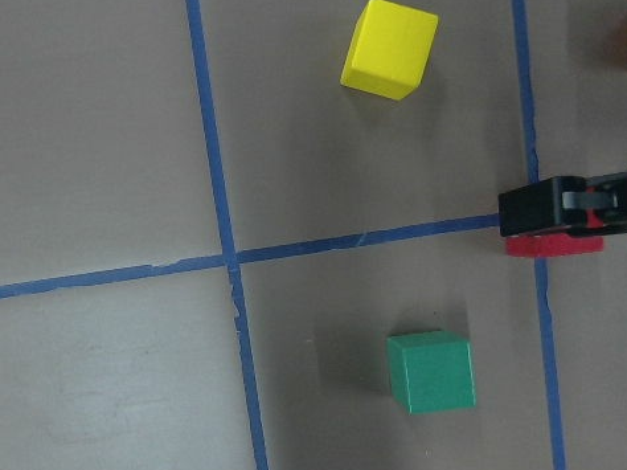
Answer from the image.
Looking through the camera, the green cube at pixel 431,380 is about 44.0cm away.
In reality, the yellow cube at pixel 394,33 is 5.3cm wide.
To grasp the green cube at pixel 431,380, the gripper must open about 6.0cm.
